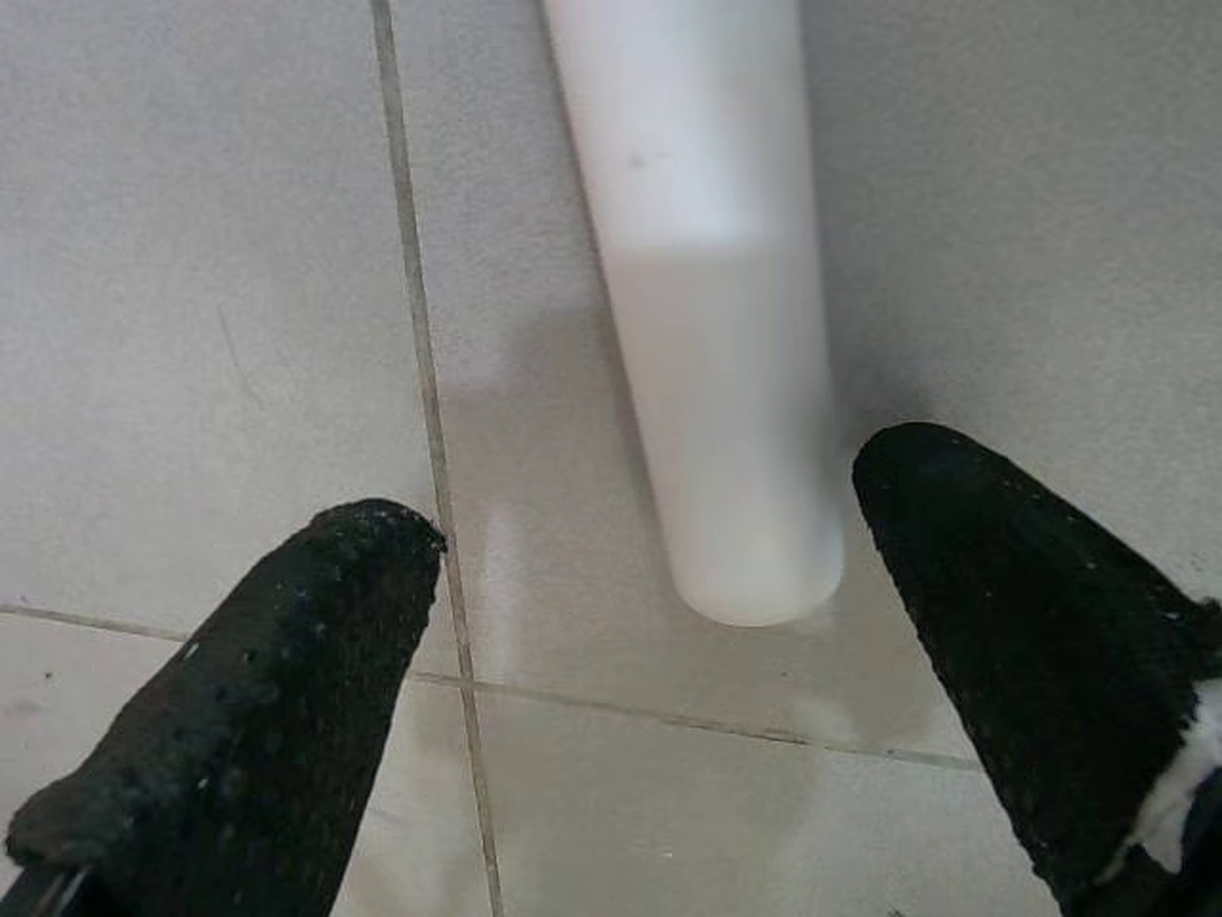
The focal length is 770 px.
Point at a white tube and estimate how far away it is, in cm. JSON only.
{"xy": [684, 90], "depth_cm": 8.4}
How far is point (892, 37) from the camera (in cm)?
9.2
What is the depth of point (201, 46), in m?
0.12
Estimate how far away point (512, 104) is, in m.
0.11
